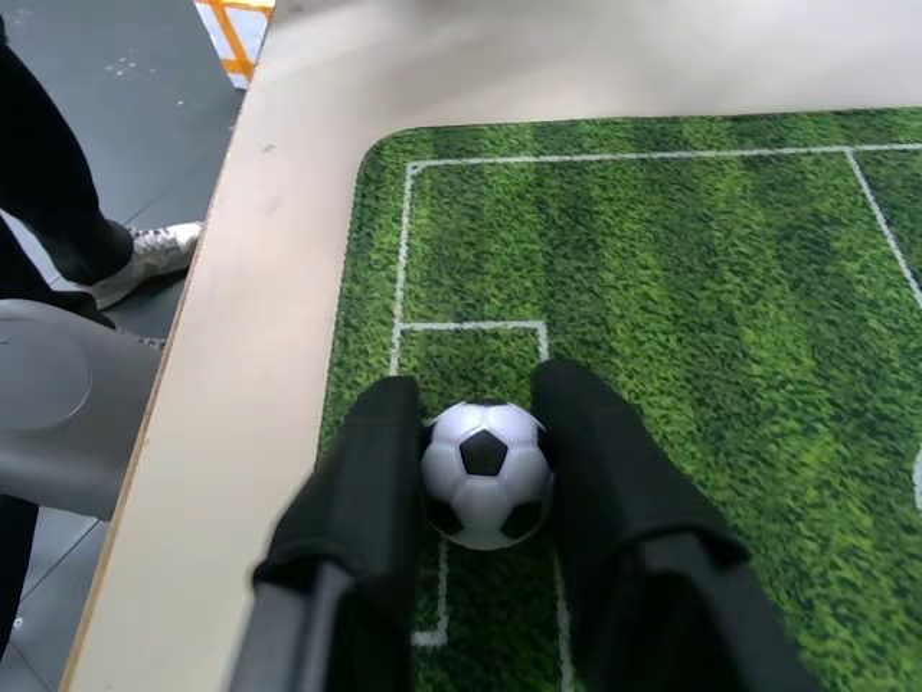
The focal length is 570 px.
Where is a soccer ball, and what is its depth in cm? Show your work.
Location: (487, 472)
Edges: (487, 401), (487, 549)
Apparent span = 549 − 401 = 148 px
Physical span ≈ 2.1 cm
Depth = focal length × physical span / apparent span = 570 × 2.1 / 148 = 8.1 cm
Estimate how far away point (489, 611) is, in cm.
8.8
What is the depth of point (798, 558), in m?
0.091
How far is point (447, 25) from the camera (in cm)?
18.5
